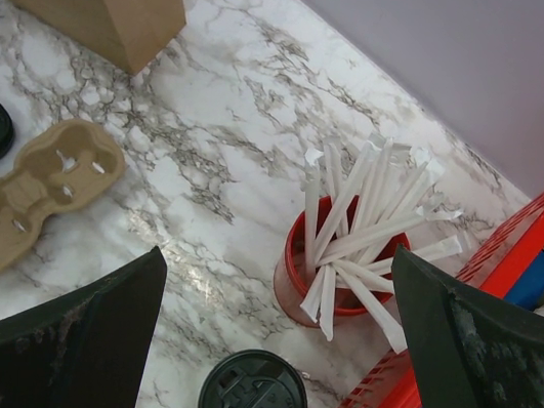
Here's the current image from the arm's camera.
1. How far does the TCP still need to travel forward to reach the level of the black lid at 253,396 in mm? Return JSON.
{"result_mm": 12}
2. whats the distance gripper tips -> the brown pulp cup carrier at 73,162
Use mm. Return JSON.
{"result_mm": 444}
